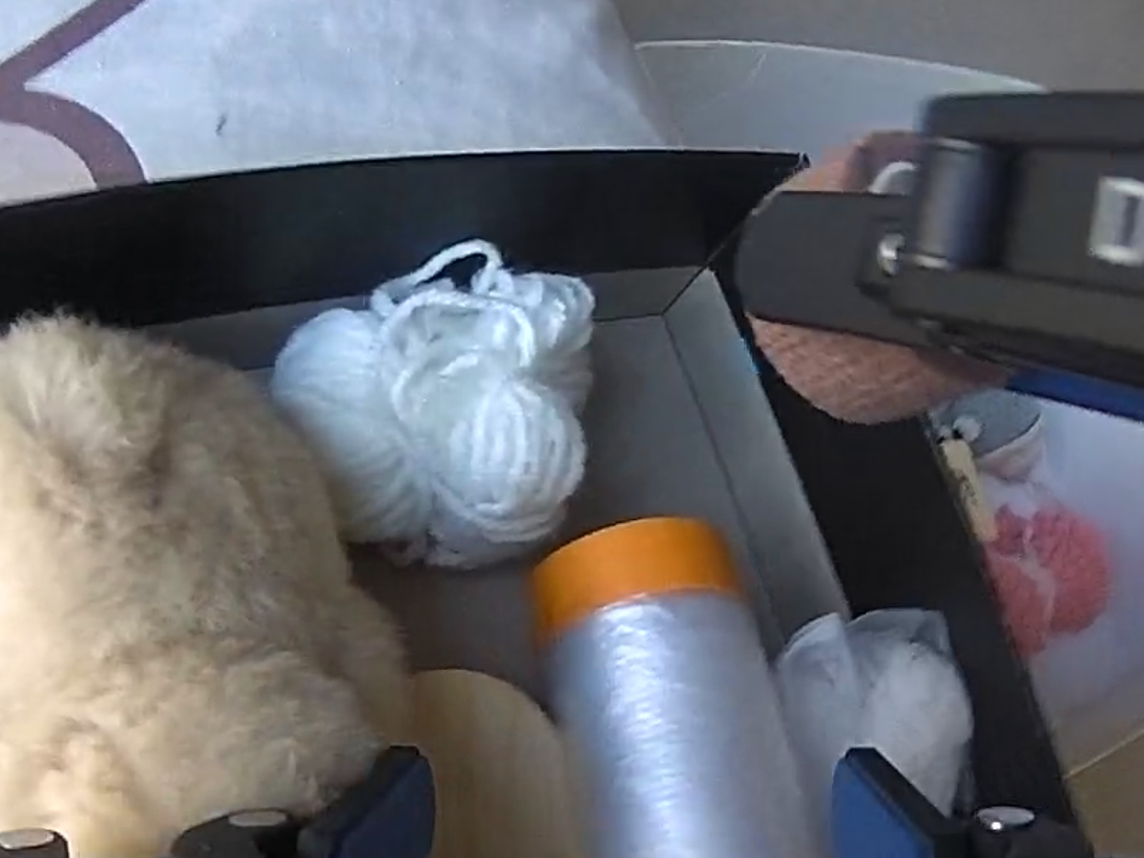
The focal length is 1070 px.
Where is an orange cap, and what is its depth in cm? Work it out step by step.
Pixel: (626, 562)
Endpoints: (532, 595), (727, 547)
Apparent size = sqrt((727 - 532)^2 + (595 - 547)^2) = 201 px
Real size: about 4.0 cm
Depth = focal length * real size / apparent size = 1070 * 4.0 / 201 = 21.3 cm
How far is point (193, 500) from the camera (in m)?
0.137
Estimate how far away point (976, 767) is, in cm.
20.4
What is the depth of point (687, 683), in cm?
19.7
